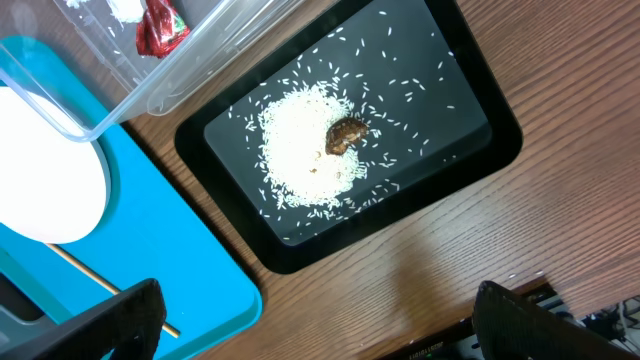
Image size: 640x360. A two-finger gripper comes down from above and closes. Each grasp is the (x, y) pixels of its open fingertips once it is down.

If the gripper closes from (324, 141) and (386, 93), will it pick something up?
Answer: No

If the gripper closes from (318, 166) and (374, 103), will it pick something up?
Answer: Yes

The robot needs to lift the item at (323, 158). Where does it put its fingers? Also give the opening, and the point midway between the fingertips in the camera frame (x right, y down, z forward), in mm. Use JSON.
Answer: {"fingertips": [[320, 123], [353, 156]], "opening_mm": 46, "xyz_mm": [20, -38, 319]}

